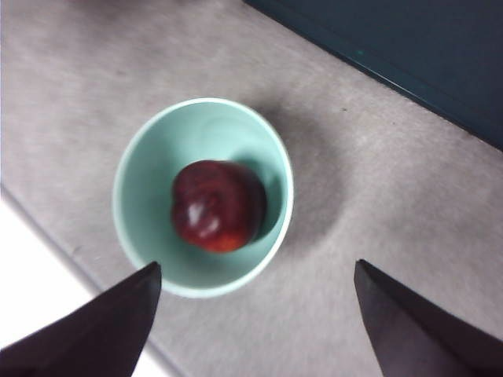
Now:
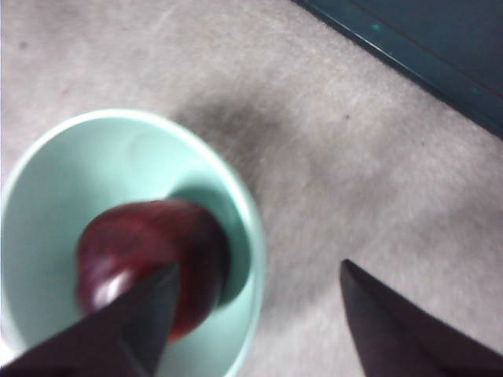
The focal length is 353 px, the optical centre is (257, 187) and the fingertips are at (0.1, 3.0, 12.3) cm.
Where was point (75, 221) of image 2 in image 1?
[163, 177]
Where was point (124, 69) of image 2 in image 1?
[192, 86]
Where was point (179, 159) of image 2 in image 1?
[236, 136]
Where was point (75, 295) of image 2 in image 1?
[173, 211]
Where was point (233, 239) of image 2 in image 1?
[269, 192]
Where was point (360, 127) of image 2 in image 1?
[353, 115]
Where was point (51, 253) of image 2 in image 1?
[148, 196]
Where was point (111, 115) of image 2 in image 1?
[201, 101]
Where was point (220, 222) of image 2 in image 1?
[261, 181]
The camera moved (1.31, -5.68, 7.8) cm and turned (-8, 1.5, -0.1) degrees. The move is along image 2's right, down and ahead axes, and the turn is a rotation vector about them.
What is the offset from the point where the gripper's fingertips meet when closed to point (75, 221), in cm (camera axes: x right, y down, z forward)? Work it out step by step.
Match in image 1: (163, 177)
Lens distortion: small
Without the rotation = (163, 177) rotated by (8, -1.5, 0.1) degrees = (152, 127)
Shift in y = 127 − 221 = -94 px
Pixels from centre = 127 − 187 = -60 px
Depth = (focal length × move down − pixels from centre × move ahead) ÷ shift = (353 × (-5.68) − (-60) × 7.8) ÷ (-94) = (-2005.04 − (-468)) ÷ (-94) = -1537.04 ÷ (-94) = 16.4 cm
Right of the camera = (x − centre x) × depth ÷ focal length = (75 − 257) × 16.4 ÷ 353 = -8.5 cm
Down from the camera = (y − centre y) × depth ÷ focal length = (221 − 187) × 16.4 ÷ 353 = 1.6 cm
From the fingertips = (right, down, depth) − fingertips = (-8.5, 1.6, 16.4) − (0.1, 3.0, 12.3) = (-8.6, -1.4, 4.1) cm
Is that point where the fingertips would close? no
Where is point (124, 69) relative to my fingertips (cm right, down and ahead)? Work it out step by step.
Match in image 1: (192, 86)
Lens distortion: small
Without the rotation = (192, 86) rotated by (8, -1.5, 0.1) degrees = (179, 29)
Shift in x = 179 − 124 = 55 px
Pixels from centre = 179 − 257 = -78 px
Depth = (focal length × move right − pixels from centre × move ahead) ÷ shift = (353 × 1.31 − (-78) × 7.8) ÷ 55 = (462.43 − (-608.4)) ÷ 55 = 1070.83 ÷ 55 = 19.5 cm
Right of the camera = (x − centre x) × depth ÷ focal length = (124 − 257) × 19.5 ÷ 353 = -7.3 cm
Down from the camera = (y − centre y) × depth ÷ focal length = (69 − 187) × 19.5 ÷ 353 = -6.5 cm
From the fingertips = (right, down, depth) − fingertips = (-7.3, -6.5, 19.5) − (0.1, 3.0, 12.3) = (-7.4, -9.5, 7.2) cm
Is that point where the fingertips would close? no
